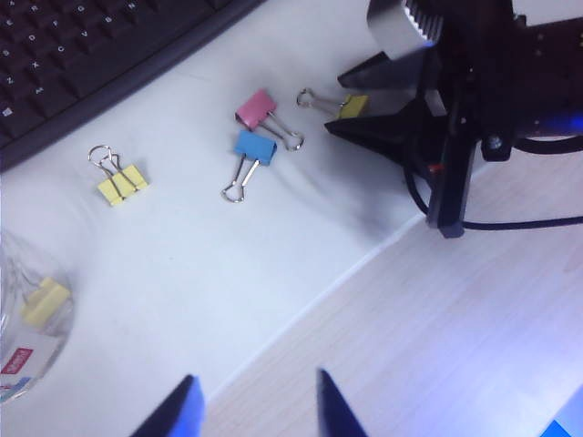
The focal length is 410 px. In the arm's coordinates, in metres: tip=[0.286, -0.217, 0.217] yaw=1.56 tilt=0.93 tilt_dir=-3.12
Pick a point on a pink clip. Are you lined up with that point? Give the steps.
Pink clip: at (258, 108)
Spot straight below the gripper: (295, 401)
Offset right in the image: about -0.027 m
Offset up in the image: about 0.184 m
Image right, in the arm's axes = (cos(yaw), sin(yaw)) = (cos(1.56), sin(1.56)) = (0.011, 1.000)
Image up, in the arm's axes = (-sin(yaw), cos(yaw)) = (-1.000, 0.011)
Move = offset right * image right + offset up * image up = -0.027 * (0.011, 1.000) + 0.184 * (-1.000, 0.011) = (-0.184, -0.025) m
New position = tip + move = (0.286, -0.217) + (-0.184, -0.025) = (0.102, -0.242) m
Length of the move = sqrt((-0.184)^2 + (-0.025)^2) = 0.186 m
Lined up (within 0.02 m)? 0.186 >= 0.02, so no
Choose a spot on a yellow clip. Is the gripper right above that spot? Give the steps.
Yellow clip: at (43, 302)
Spot straight below the gripper: (295, 401)
Offset right in the image: about -0.132 m
Offset up in the image: about 0.045 m
Image right, in the arm's axes = (cos(yaw), sin(yaw)) = (cos(1.56), sin(1.56)) = (0.011, 1.000)
Image up, in the arm's axes = (-sin(yaw), cos(yaw)) = (-1.000, 0.011)
Move = offset right * image right + offset up * image up = -0.132 * (0.011, 1.000) + 0.045 * (-1.000, 0.011) = (-0.046, -0.132) m
New position = tip + move = (0.286, -0.217) + (-0.046, -0.132) = (0.240, -0.349) m
Length of the move = sqrt((-0.046)^2 + (-0.132)^2) = 0.140 m
Lined up (within 0.02 m)? 0.140 >= 0.02, so no
